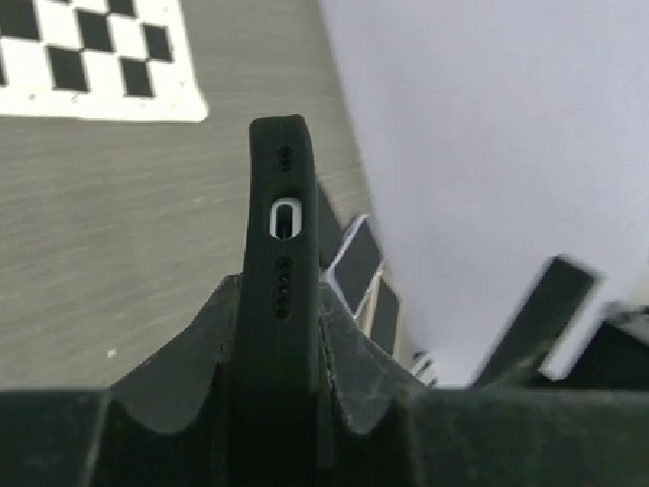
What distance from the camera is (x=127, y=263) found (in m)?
0.485

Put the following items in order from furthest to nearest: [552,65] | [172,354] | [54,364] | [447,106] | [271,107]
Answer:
[447,106], [552,65], [271,107], [54,364], [172,354]

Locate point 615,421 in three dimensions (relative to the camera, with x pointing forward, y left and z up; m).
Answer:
(0.035, -0.016, -0.010)

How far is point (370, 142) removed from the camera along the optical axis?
0.916 meters

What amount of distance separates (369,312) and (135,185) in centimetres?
39.0

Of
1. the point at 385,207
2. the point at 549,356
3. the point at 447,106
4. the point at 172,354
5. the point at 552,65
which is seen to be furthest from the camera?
the point at 385,207

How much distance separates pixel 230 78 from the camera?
654mm

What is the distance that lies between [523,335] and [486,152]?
1.988ft

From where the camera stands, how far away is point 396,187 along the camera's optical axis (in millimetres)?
913

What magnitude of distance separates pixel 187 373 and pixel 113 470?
1.82 inches

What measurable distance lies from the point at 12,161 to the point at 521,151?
632 mm

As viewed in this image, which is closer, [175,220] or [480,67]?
[175,220]

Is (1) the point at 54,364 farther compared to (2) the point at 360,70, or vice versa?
(2) the point at 360,70

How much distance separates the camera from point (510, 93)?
0.820 metres

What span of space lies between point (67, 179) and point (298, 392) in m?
0.410

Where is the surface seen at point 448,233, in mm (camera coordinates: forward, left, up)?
(893, -173, 15)

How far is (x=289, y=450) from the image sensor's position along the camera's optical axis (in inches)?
3.57

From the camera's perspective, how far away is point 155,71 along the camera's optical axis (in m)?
0.553

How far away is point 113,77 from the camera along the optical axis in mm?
506

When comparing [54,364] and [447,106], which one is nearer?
[54,364]

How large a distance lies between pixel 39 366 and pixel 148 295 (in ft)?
0.368

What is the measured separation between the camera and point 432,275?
0.917 meters

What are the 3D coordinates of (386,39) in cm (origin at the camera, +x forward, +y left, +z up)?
(87.6, -8.7, 28.9)
